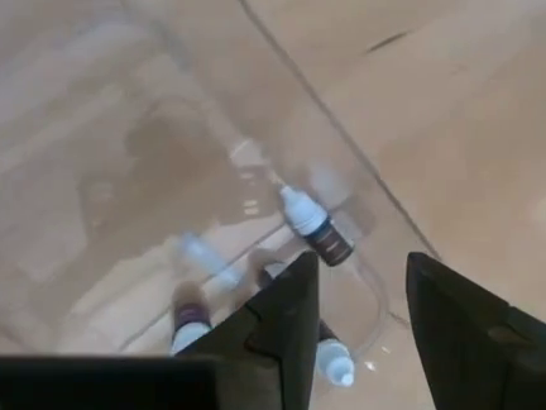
foreground pick, point [124, 85] vs point [532, 105] = Point [124, 85].
point [523, 213] to point [449, 85] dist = 103 millimeters.
point [449, 85] compared to point [158, 9], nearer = Point [158, 9].
depth of point [163, 152] = 200 millimeters.
camera-to-point [392, 194] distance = 232 millimeters.
point [523, 213] distance from lens = 258 millimeters.
